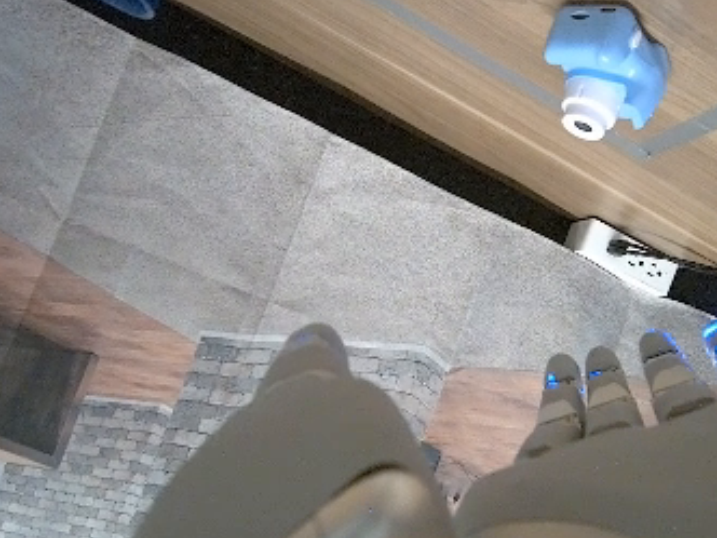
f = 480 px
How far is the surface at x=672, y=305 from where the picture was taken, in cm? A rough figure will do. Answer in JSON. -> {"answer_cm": 58}
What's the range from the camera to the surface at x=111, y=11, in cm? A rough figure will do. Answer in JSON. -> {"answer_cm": 65}
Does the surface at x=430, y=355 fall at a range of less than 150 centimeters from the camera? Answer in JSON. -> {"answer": true}
